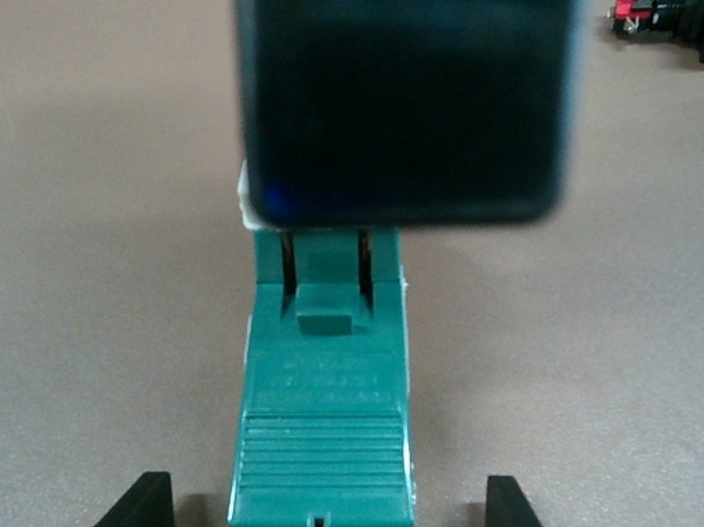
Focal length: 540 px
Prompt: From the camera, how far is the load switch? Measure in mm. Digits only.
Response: 133

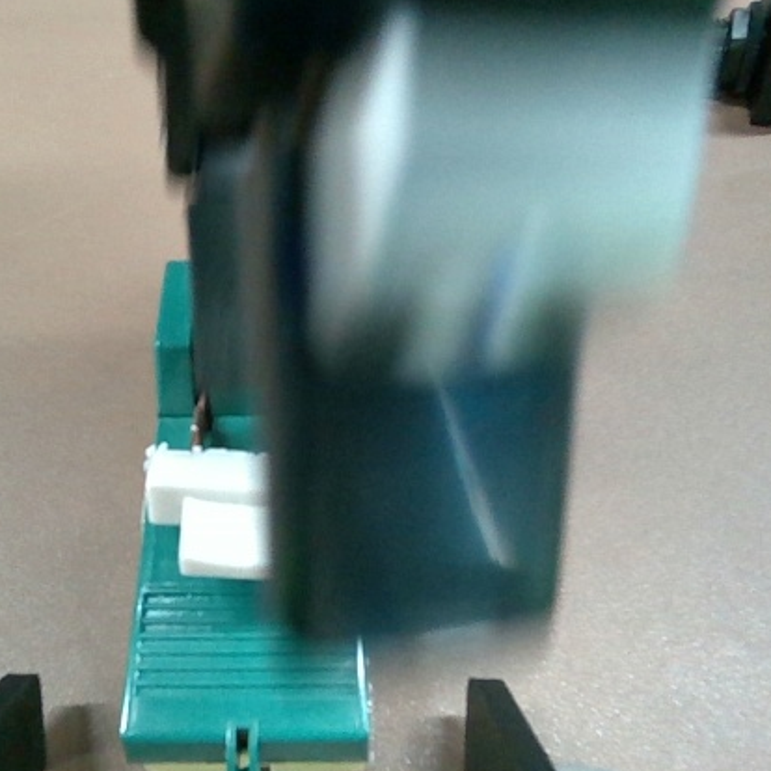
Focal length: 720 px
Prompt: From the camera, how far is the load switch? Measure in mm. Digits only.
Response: 130

